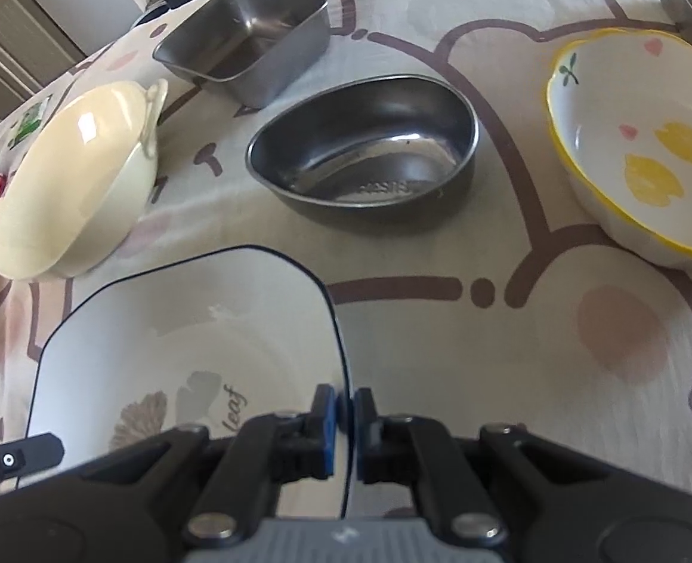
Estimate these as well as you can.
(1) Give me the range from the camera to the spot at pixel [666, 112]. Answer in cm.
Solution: Maybe 19.3 cm.
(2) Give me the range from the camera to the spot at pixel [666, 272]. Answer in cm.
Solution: Maybe 17.7 cm.
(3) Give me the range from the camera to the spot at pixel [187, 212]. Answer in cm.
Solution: Maybe 28.3 cm.
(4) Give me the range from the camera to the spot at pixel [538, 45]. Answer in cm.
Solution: Maybe 25.6 cm.
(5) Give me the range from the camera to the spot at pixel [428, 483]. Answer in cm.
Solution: Maybe 6.7 cm.
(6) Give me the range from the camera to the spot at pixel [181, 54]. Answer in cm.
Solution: Maybe 32.4 cm.
